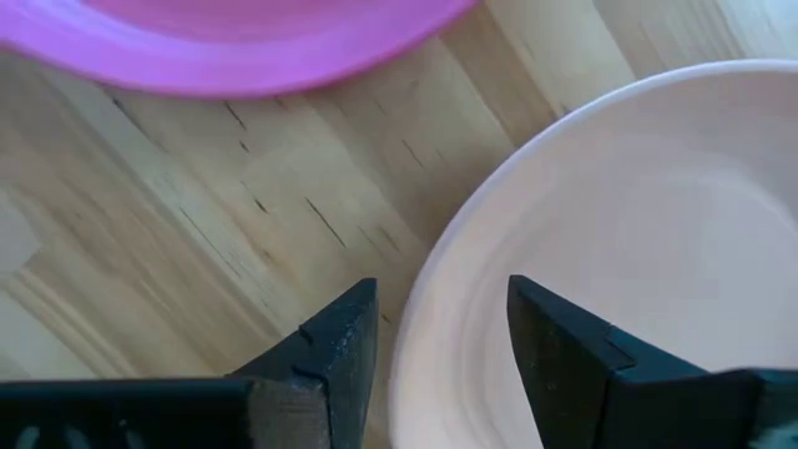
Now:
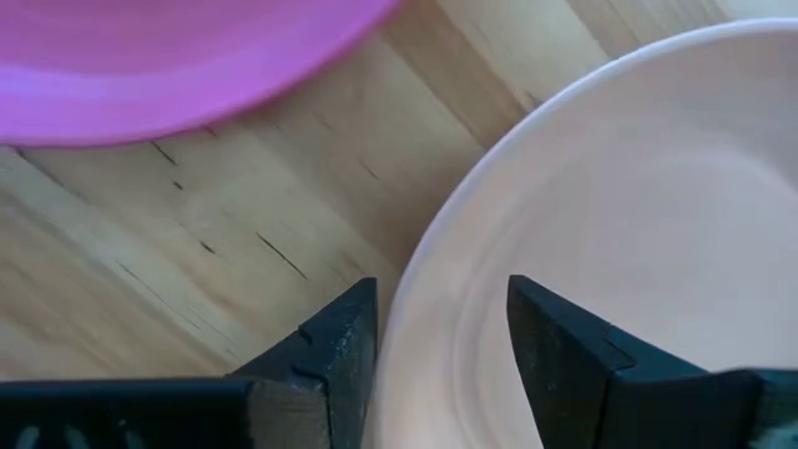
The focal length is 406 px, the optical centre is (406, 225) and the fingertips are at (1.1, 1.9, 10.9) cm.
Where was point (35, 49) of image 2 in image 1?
[147, 12]
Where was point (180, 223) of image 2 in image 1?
[240, 181]
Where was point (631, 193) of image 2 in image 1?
[643, 202]
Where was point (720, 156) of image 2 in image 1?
[723, 179]
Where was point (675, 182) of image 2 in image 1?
[684, 197]
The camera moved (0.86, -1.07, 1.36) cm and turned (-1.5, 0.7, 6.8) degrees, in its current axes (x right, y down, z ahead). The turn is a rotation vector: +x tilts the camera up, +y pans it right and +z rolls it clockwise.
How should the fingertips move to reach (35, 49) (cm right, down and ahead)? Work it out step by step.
Same point in image 1: (147, 12)
Lens distortion: small
With the camera's turn undone = (147, 12) rotated by (1.5, -0.7, -6.8) degrees = (112, 30)
Parallax in x = 112 - 35 = 77 px
Pixels from centre = 112 - 406 = -294 px
Depth = (focal length * move right - pixels from centre * move ahead) / parallax = (406 * 0.86 - (-294) * 1.36) / 77 = (349.16 - (-399.84)) / 77 = 749 / 77 = 9.7 cm
Right of the camera = (x - centre x) * depth / focal length = (35 - 406) * 9.7 / 406 = -8.9 cm
Down from the camera = (y - centre y) * depth / focal length = (49 - 225) * 9.7 / 406 = -4.2 cm
From the fingertips = (right, down, depth) - fingertips = (-8.9, -4.2, 9.7) - (1.1, 1.9, 10.9) = (-10.0, -6.1, -1.2) cm
Between the fingers? no
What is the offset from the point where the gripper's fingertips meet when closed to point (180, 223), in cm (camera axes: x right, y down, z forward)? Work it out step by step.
Same point in image 1: (240, 181)
Lens distortion: small
With the camera's turn undone = (240, 181) rotated by (1.5, -0.7, -6.8) degrees = (229, 190)
Parallax in x = 229 - 180 = 49 px
Pixels from centre = 229 - 406 = -177 px
Depth = (focal length * move right - pixels from centre * move ahead) / parallax = (406 * 0.86 - (-177) * 1.36) / 49 = (349.16 - (-240.72)) / 49 = 589.88 / 49 = 12.0 cm
Right of the camera = (x - centre x) * depth / focal length = (180 - 406) * 12.0 / 406 = -6.7 cm
Down from the camera = (y - centre y) * depth / focal length = (223 - 225) * 12.0 / 406 = -0.1 cm
From the fingertips = (right, down, depth) - fingertips = (-6.7, -0.1, 12.0) - (1.1, 1.9, 10.9) = (-7.8, -2.0, 1.1) cm
Between the fingers? no
